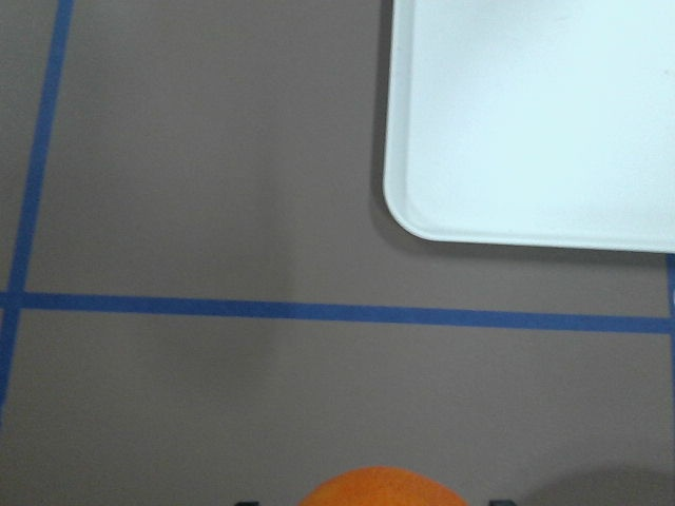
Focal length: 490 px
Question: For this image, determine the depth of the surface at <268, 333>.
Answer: Relative to the camera, the surface at <268, 333> sits at a depth of 28.7 centimeters.

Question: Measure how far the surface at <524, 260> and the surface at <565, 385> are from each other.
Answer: The surface at <524, 260> and the surface at <565, 385> are 7.6 centimeters apart.

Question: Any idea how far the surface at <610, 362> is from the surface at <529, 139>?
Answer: The distance from the surface at <610, 362> to the surface at <529, 139> is 14.4 centimeters.

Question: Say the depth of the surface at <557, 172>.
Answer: As far as I can tell, the surface at <557, 172> is 30.8 centimeters from the camera.

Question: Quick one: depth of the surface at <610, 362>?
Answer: From where the picture was taken, the surface at <610, 362> is about 29.1 centimeters away.

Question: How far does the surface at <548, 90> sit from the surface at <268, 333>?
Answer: The segment joining the surface at <268, 333> and the surface at <548, 90> has a length of 23.8 centimeters.

